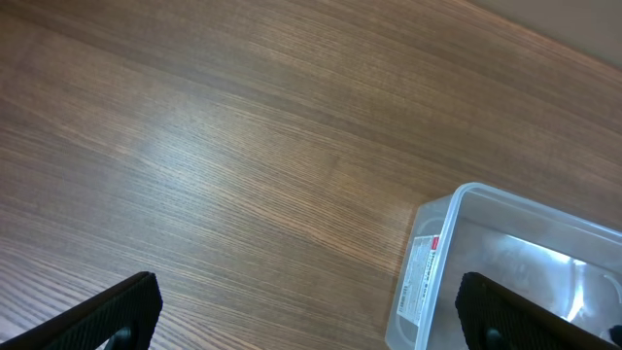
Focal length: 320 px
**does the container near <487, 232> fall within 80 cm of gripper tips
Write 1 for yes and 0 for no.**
1

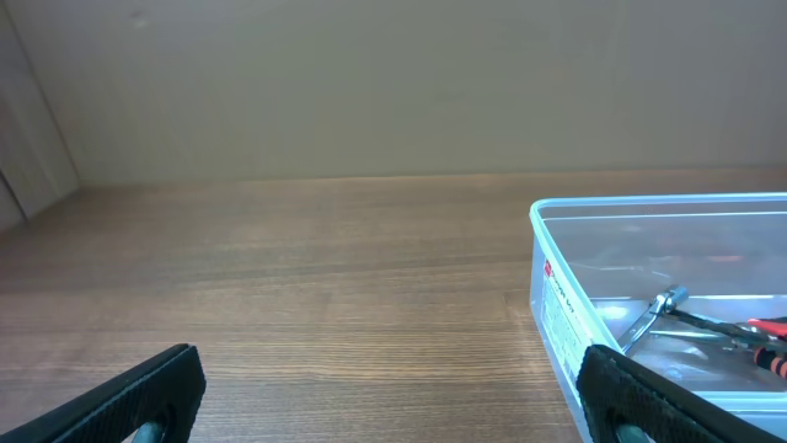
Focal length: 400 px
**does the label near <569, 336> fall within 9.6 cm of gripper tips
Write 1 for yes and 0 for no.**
0

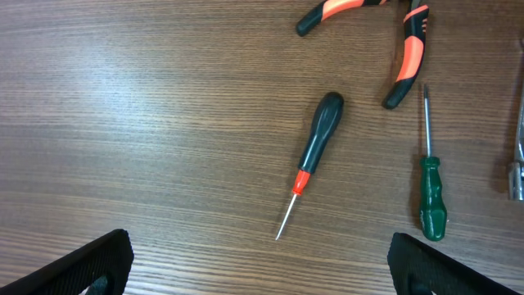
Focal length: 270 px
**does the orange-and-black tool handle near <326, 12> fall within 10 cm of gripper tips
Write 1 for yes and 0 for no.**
0

